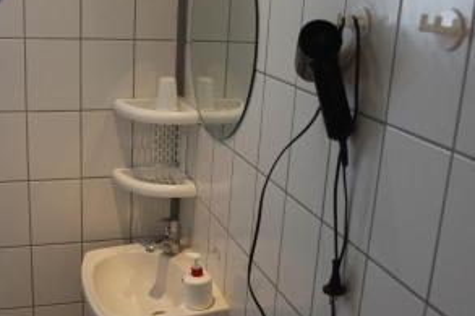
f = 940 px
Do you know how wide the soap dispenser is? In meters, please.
Roughly 0.07 metres
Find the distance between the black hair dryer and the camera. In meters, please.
Roughly 1.75 metres
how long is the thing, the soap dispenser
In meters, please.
Roughly 0.15 metres
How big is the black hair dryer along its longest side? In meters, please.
Roughly 0.23 metres
